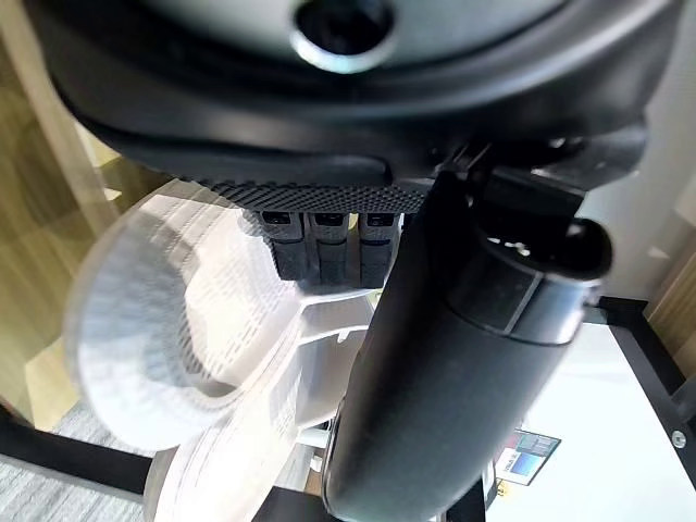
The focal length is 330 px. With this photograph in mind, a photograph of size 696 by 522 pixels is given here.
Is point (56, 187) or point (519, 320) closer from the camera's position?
point (519, 320)

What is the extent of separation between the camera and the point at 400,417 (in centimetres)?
6.7

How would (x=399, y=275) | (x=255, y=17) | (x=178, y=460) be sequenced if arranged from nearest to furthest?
(x=255, y=17), (x=399, y=275), (x=178, y=460)

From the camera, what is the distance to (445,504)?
0.083m

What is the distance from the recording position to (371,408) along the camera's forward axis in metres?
0.072

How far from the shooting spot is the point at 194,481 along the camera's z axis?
13.3 cm

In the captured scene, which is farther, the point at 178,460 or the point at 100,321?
the point at 178,460

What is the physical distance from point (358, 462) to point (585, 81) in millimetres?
86

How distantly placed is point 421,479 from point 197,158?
0.260 ft

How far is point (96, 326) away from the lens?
0.268 feet

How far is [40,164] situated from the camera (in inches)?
5.88

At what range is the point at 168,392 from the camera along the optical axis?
0.104 metres

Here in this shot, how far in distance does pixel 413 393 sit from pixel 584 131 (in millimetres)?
51

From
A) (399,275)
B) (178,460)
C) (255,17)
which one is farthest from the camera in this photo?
(178,460)

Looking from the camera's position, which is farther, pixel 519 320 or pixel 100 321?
pixel 100 321

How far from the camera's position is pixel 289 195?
77mm

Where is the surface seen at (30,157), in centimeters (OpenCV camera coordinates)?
(-14.8, -5.2, 14.5)

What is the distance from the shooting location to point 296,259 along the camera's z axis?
0.124 meters

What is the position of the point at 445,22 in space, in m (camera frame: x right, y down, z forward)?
(0.009, -0.027, 0.036)

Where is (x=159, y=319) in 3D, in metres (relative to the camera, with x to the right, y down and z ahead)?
(-0.060, 0.013, 0.097)

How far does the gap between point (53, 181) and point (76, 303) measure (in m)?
0.123

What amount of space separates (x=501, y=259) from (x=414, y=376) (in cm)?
2.7

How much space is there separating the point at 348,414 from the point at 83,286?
71 millimetres
